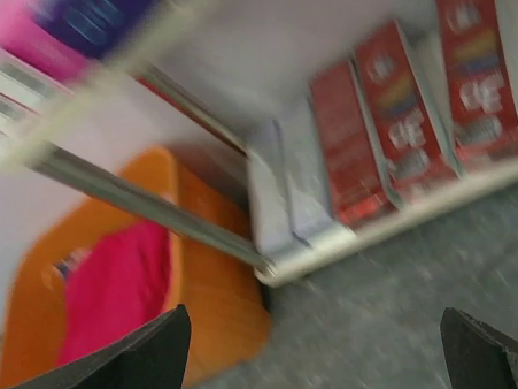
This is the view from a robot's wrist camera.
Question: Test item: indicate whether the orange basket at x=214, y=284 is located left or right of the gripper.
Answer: Left.

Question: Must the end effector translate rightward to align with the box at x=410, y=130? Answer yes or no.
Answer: Yes.

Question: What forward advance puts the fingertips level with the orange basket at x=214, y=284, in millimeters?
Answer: About 216 mm.

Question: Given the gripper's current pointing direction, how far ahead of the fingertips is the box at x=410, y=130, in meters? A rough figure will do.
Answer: About 0.28 m.

